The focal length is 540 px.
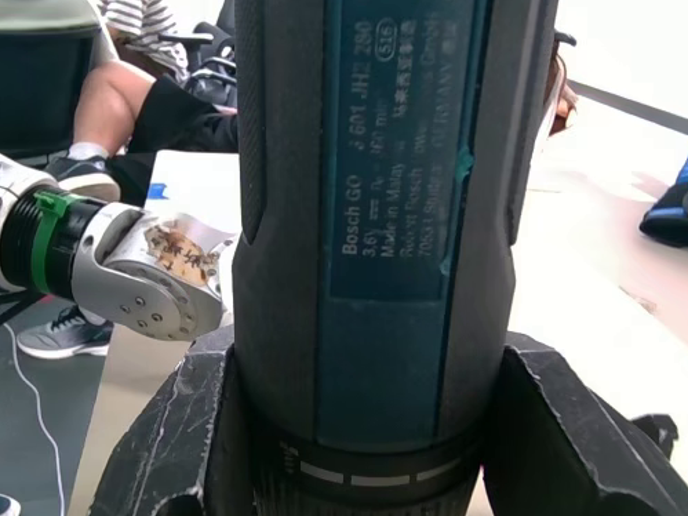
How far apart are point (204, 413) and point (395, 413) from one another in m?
0.023

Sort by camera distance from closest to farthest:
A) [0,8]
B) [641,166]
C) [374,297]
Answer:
[374,297] → [641,166] → [0,8]

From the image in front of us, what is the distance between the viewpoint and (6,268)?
10.26 inches

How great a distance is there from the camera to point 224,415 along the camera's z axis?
0.065m

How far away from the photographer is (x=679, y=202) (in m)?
0.563

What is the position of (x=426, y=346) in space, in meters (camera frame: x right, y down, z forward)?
(0.010, 0.011, 0.065)

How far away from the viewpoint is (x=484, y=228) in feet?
0.207

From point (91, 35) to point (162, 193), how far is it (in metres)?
0.960

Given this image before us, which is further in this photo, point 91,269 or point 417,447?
point 91,269

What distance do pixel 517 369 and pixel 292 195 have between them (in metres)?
0.039

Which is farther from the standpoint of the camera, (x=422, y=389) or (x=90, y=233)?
(x=90, y=233)

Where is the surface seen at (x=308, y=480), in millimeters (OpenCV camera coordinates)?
(-5, 31, 74)

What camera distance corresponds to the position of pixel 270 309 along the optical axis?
6.6 cm

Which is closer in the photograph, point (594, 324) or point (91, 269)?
point (91, 269)

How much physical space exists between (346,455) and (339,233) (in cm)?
3.0

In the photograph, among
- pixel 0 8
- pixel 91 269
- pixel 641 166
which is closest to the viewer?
pixel 91 269

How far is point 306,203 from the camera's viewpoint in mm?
61

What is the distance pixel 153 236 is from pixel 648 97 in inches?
44.20

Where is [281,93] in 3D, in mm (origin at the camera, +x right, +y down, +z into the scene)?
(-7, -18, 60)

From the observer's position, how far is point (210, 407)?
2.52 inches

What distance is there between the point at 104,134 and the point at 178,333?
1.086 meters

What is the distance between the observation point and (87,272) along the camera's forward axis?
0.255 m

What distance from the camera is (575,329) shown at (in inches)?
15.29
